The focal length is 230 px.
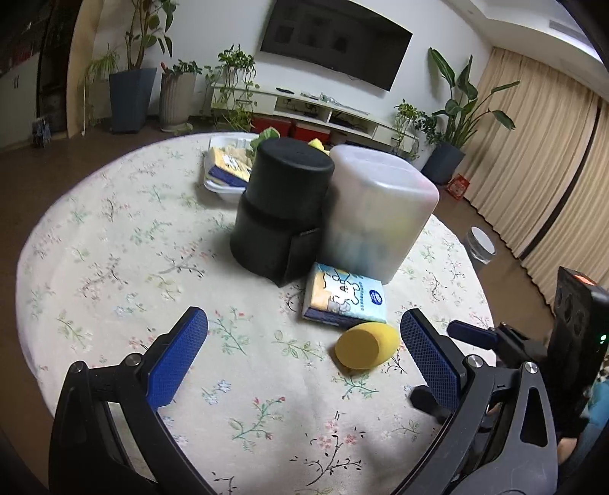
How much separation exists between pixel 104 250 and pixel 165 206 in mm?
97

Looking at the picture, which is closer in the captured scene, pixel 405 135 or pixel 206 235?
pixel 206 235

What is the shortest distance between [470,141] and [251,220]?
10.658 ft

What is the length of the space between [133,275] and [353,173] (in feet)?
0.70

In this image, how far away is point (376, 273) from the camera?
9.39 inches

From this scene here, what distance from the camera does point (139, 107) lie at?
49.40 inches

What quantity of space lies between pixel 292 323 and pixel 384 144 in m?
2.38

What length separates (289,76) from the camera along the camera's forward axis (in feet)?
5.54

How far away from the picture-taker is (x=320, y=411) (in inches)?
5.54

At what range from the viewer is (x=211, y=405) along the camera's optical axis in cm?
12.3

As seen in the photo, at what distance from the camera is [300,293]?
0.722 feet

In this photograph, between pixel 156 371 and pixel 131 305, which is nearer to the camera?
pixel 156 371

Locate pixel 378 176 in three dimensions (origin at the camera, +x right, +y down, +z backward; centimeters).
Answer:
(6.3, -5.5, -18.1)

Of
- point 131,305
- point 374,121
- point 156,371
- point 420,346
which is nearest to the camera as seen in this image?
point 156,371

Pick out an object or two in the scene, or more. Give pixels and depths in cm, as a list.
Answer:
- frosted plastic box (377, 211): 18.7 cm
- white tray (221, 190): 25.7 cm
- yellow egg-shaped sponge (366, 345): 16.2 cm
- black cylindrical case (283, 209): 18.7 cm

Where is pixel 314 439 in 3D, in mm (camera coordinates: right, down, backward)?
(9, 138, -123)

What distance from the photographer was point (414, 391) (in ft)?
0.54

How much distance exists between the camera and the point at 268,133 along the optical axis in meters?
0.32
